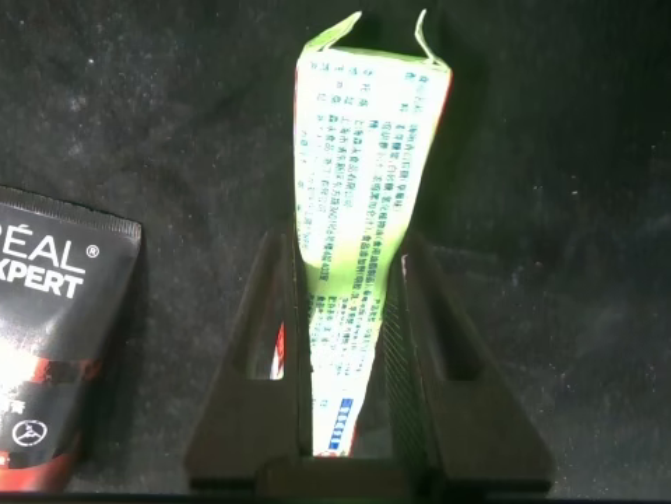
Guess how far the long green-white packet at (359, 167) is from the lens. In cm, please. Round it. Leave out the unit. 10
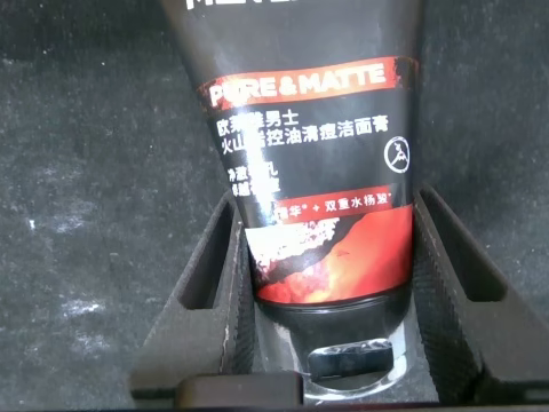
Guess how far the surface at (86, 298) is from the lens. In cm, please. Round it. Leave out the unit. 13
